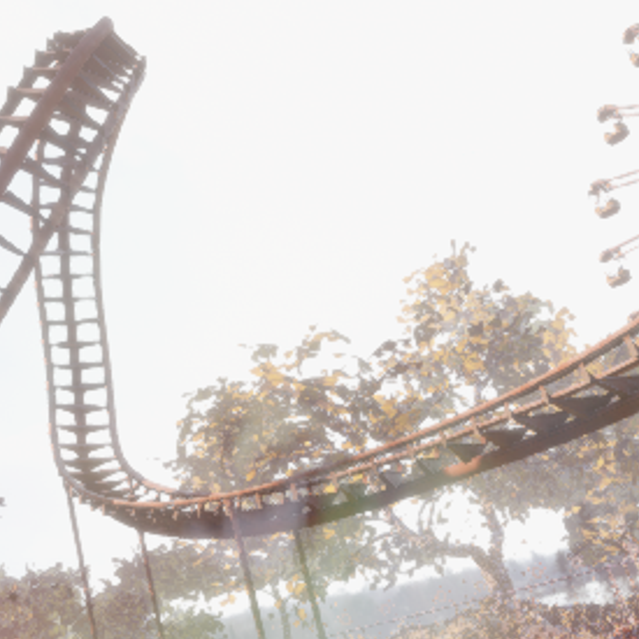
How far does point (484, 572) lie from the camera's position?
5885 cm

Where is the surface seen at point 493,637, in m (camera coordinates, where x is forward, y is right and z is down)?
(48.77, 11.99, 22.08)

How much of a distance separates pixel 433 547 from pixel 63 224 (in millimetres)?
38788

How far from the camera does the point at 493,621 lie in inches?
2071

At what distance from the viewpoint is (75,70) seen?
57.8 feet

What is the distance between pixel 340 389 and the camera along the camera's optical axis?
46973 millimetres

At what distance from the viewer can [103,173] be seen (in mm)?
26052

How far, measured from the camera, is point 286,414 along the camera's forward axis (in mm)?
51534

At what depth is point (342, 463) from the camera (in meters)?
15.5

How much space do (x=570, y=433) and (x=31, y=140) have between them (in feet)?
40.9

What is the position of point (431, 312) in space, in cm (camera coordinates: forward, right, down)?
(7526, 1060, 16)

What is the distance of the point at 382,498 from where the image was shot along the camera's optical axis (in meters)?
16.0

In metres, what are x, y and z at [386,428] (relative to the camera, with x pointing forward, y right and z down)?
(54.82, 4.83, 8.47)

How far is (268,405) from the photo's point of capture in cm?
5036
